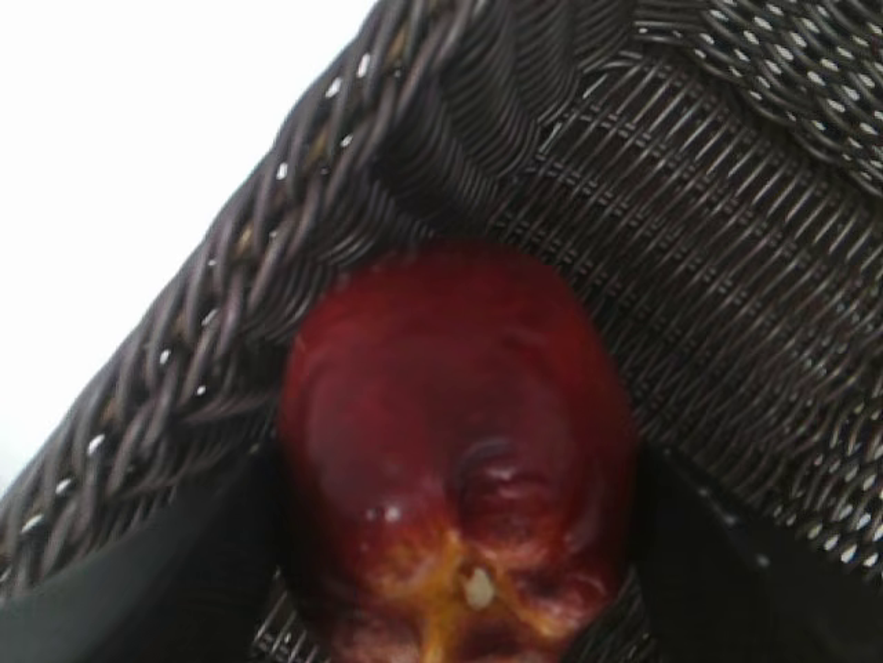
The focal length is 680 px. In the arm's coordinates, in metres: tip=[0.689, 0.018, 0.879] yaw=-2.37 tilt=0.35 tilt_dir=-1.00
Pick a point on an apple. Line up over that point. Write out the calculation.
Apple: pixel (455, 428)
Spot straight below the gripper: (454, 487)
Error right in the picture ≈ -0.002 m
Error up in the picture ≈ 0.016 m
Picture right, in the arm's axes = (cos(yaw), sin(yaw)) = (cos(-2.37), sin(-2.37)) = (-0.717, -0.697)
Picture up, in the arm's axes = (-sin(yaw), cos(yaw)) = (0.697, -0.717)
Move = error right × picture right + error up × picture up = -0.002 × (-0.717, -0.697) + 0.016 × (0.697, -0.717) = (0.013, -0.010) m
Target = tip + move = (0.689, 0.018) + (0.013, -0.010) = (0.702, 0.008) m
Distance to move = √(0.013² + (-0.010)²) = 0.016 m
Lined up to begin with (within 0.02 m)? 0.016 < 0.02, so yes
